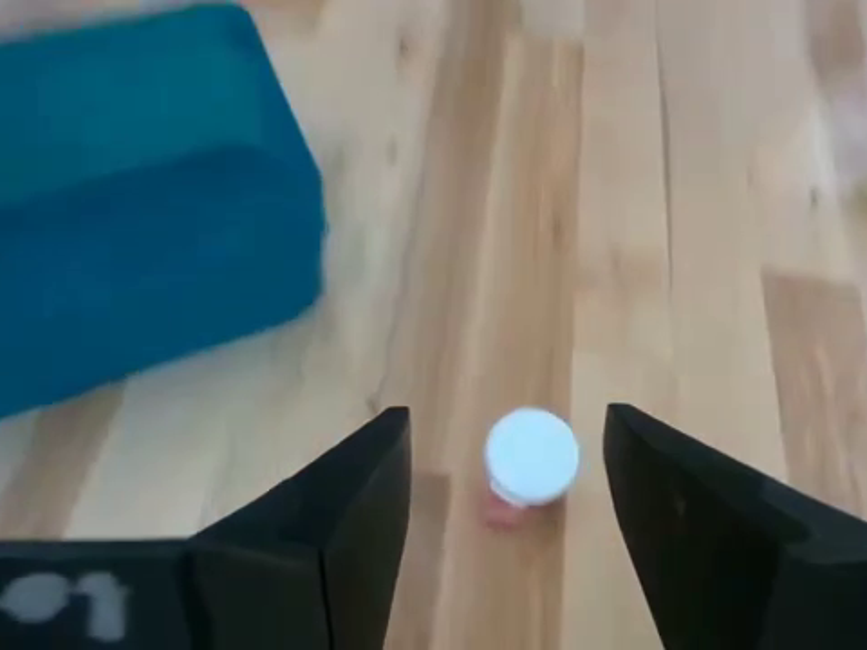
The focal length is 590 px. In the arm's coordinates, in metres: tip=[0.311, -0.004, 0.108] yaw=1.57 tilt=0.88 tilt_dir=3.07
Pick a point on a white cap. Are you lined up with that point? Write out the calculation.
White cap: at (531, 445)
Going straight down, the gripper lands at: (463, 552)
Error right in the image ≈ 0.016 m
Error up in the image ≈ 0.020 m
Image right, in the arm's axes = (cos(yaw), sin(yaw)) = (cos(1.57), sin(1.57)) = (0.001, 1.000)
Image up, in the arm's axes = (-sin(yaw), cos(yaw)) = (-1.000, 0.001)
Move = error right × image right + error up × image up = 0.016 × (0.001, 1.000) + 0.020 × (-1.000, 0.001) = (-0.020, 0.016) m
Target = tip + move = (0.311, -0.004) + (-0.020, 0.016) = (0.291, 0.012) m
Length of the move = √((-0.020)² + 0.016²) = 0.026 m
Lined up (within 0.02 m)? 0.026 ≥ 0.02, so no
